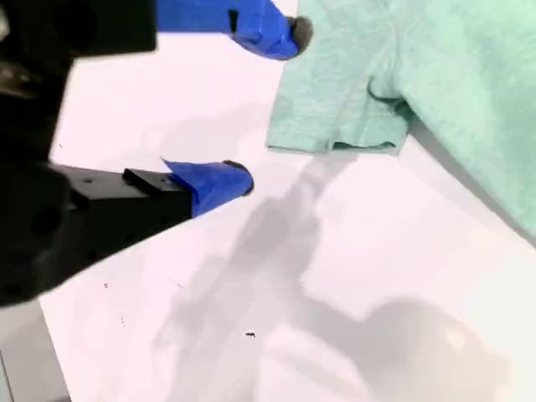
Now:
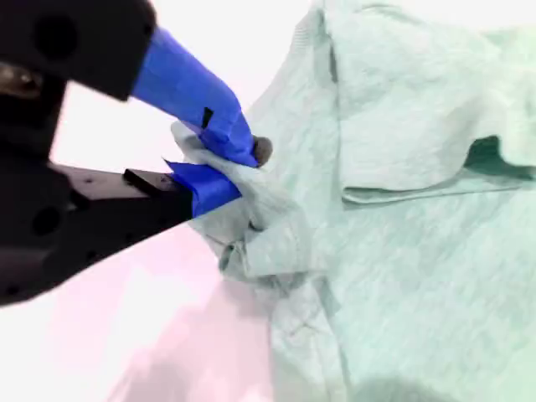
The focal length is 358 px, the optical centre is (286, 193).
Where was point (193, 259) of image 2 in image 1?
[230, 135]
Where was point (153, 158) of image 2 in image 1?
[178, 52]
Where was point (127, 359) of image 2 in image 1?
[177, 232]
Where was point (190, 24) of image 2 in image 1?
out of view
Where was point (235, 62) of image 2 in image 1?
out of view
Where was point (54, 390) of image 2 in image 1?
[107, 273]
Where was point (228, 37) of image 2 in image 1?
out of view
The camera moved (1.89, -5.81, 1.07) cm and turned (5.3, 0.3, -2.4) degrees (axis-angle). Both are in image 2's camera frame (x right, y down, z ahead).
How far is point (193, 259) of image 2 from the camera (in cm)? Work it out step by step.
Match in image 1: (230, 135)
Lens distortion: too large to triangulate
Depth by eye ≈ 19.5 cm
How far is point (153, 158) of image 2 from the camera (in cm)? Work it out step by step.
Match in image 1: (178, 52)
Lens distortion: too large to triangulate
Depth by eye ≈ 24.2 cm
